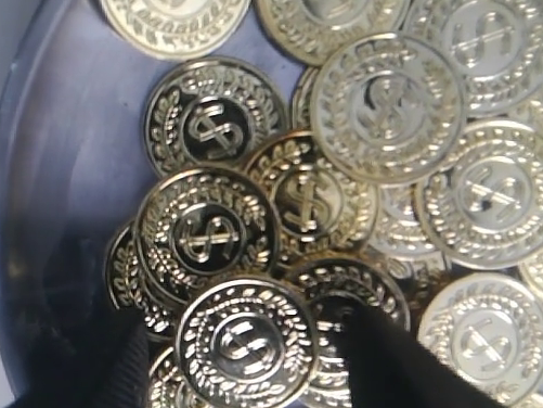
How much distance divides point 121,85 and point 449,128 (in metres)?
0.07

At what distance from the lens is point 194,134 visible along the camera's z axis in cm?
12.1

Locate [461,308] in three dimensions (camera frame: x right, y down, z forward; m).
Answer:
(0.044, 0.024, 0.127)

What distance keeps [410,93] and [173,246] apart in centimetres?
6.3

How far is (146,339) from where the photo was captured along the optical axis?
11.6 cm

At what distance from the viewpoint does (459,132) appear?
11.9 centimetres

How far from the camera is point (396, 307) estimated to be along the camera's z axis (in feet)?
0.41

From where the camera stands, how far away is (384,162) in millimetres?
119

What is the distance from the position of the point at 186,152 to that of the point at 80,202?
0.03 meters

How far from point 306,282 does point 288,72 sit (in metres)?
0.05

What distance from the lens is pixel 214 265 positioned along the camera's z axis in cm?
12.3

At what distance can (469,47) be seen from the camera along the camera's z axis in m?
0.12

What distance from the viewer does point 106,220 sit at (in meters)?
0.12

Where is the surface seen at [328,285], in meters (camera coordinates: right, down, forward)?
(0.013, 0.019, 0.125)

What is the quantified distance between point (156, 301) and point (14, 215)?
37mm

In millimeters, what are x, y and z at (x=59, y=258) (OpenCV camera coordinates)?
(-48, 12, 120)

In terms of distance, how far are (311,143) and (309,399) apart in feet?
0.20

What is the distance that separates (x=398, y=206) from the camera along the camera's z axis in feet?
0.41
